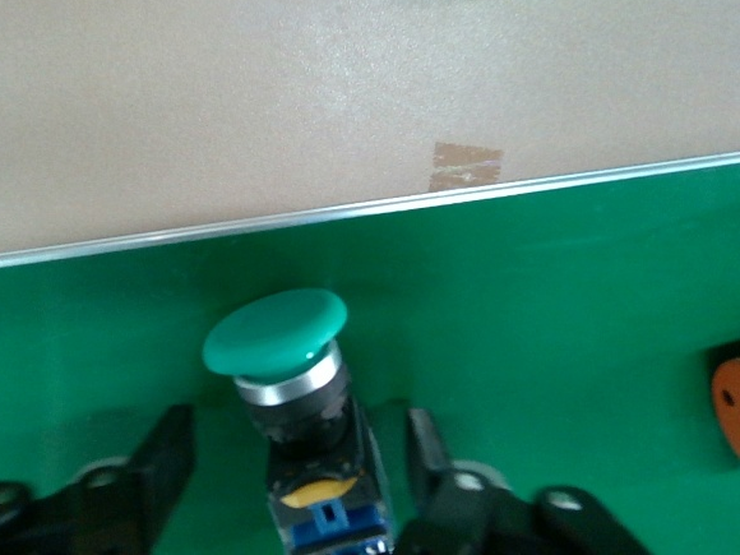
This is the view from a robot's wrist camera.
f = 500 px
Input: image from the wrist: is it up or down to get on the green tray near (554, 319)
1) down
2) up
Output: 2) up
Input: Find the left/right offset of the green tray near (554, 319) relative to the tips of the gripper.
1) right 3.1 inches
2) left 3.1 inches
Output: 1) right 3.1 inches
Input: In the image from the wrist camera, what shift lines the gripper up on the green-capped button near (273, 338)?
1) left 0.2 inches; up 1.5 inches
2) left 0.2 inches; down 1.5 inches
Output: 1) left 0.2 inches; up 1.5 inches
